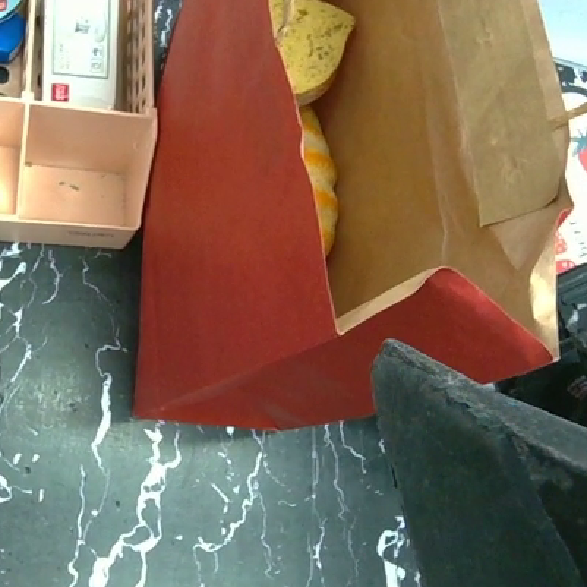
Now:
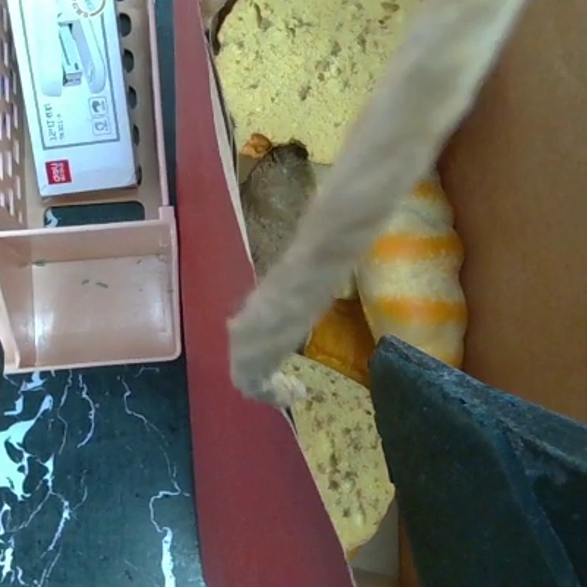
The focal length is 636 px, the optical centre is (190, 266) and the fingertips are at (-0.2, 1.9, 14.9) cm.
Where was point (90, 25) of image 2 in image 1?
out of view
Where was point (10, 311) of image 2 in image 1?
[16, 179]
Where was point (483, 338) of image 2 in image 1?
[348, 224]
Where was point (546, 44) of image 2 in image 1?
[394, 22]
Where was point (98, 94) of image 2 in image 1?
[99, 43]
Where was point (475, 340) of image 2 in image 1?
[343, 226]
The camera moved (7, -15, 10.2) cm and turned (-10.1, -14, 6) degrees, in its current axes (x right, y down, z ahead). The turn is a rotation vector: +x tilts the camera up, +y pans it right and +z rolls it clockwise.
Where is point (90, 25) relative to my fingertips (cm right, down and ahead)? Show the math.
Same point in image 1: out of view, so can't triangulate
Estimated depth ≈ 32.1 cm
Right of the camera = (x - centre x) · depth / focal length = (90 - 190) · 32.1 / 636 = -5.0 cm
Down from the camera = (y - centre y) · depth / focal length = (25 - 266) · 32.1 / 636 = -12.2 cm
Offset = (right, down, depth) - fingertips = (-5.0, -12.2, 32.1) - (-0.2, 1.9, 14.9) = (-4.8, -14.1, 17.2) cm
Between the fingers? no
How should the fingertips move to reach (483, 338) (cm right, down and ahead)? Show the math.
Same point in image 1: (348, 224)
Lens distortion: small
With the camera's turn undone = (348, 224) rotated by (10.1, 14, -6) degrees = (523, 71)
Parallax in y = 71 - 338 = -267 px
Pixels from centre = 71 - 266 = -195 px
Depth = (focal length · move down - pixels from centre · move ahead) / parallax = (636 · (-15) - (-195) · 10.2) / (-267) = (-9540 - (-1989)) / (-267) = -7551 / (-267) = 28.3 cm
Right of the camera ≈ 13.2 cm
Down from the camera ≈ 3.2 cm
Offset = (right, down, depth) - fingertips = (13.2, 3.2, 28.3) - (-0.2, 1.9, 14.9) = (13.4, 1.3, 13.4) cm
Between the fingers? no
